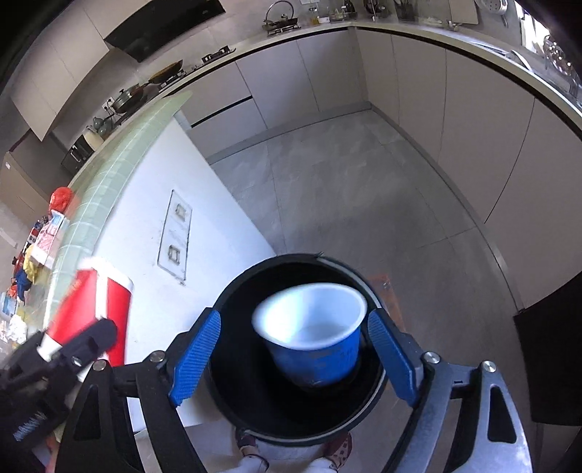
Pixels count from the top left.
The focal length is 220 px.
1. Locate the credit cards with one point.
The camera can't see the credit cards from here.
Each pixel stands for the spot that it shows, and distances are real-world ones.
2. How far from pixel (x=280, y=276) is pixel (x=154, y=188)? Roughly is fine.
0.30 m.
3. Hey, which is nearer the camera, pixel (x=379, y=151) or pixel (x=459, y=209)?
Pixel (x=459, y=209).
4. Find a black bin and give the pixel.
(x=232, y=381)
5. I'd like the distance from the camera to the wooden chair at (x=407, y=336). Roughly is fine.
I can't spot any wooden chair.
